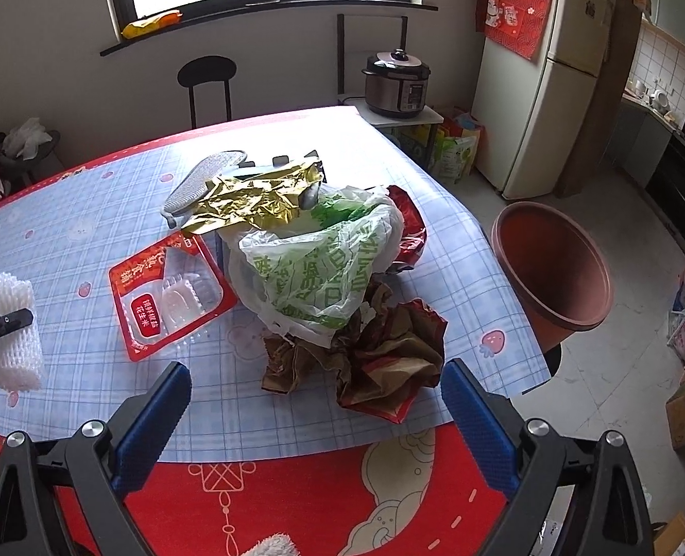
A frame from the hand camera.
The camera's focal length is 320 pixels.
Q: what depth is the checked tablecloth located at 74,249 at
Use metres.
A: 0.391 metres
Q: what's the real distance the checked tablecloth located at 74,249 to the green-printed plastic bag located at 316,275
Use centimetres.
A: 45.3 centimetres
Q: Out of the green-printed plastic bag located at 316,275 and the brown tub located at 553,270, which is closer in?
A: the green-printed plastic bag
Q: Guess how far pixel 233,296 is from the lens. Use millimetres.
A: 297 millimetres
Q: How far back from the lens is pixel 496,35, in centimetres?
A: 111.1 centimetres
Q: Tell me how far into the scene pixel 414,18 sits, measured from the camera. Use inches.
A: 46.1 inches
